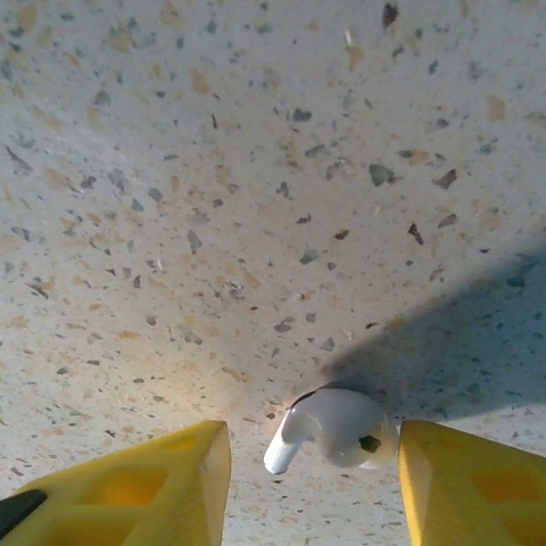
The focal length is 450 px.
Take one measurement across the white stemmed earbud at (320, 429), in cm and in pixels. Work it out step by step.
True span ≈ 2.6 cm
Edges: (277, 432), (395, 424)
Span in pixels = √((395 - 277)² + (432 - 424)²) = 118 px
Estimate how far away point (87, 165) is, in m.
0.068
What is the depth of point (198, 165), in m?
0.067
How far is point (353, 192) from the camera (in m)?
0.069
